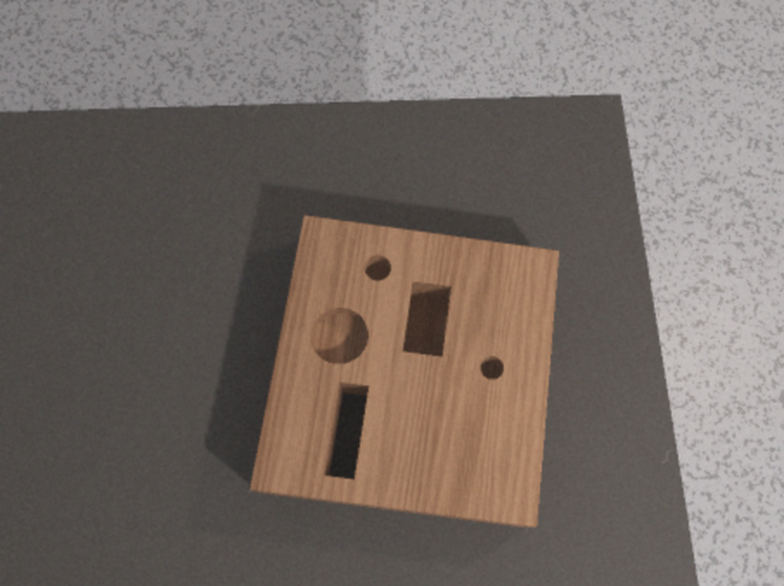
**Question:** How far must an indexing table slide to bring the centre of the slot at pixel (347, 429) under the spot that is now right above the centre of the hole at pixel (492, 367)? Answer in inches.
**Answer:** about 3.8 in

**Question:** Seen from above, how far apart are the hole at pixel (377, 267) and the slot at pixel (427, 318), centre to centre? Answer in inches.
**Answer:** about 1.8 in

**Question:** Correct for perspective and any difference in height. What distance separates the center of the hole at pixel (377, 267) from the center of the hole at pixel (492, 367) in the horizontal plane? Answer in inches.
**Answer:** about 3.9 in

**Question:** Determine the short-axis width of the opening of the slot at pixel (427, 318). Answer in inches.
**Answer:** about 1.0 in

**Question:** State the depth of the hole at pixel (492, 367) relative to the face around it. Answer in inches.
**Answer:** about 0.6 in

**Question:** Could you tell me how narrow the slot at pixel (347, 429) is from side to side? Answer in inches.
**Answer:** about 0.7 in

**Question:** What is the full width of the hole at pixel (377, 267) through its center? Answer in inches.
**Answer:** about 0.7 in

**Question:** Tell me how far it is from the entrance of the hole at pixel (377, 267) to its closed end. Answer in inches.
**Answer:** about 0.6 in

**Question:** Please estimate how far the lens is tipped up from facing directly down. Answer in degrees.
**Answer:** about 15°

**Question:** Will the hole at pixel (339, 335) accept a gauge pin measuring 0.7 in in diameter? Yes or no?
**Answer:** yes

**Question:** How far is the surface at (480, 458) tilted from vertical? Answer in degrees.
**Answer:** about 90°

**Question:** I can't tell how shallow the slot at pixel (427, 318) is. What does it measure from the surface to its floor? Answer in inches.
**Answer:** about 1.3 in

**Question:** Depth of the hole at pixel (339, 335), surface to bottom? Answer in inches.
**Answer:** about 0.6 in

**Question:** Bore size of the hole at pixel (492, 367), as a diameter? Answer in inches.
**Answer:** about 0.6 in

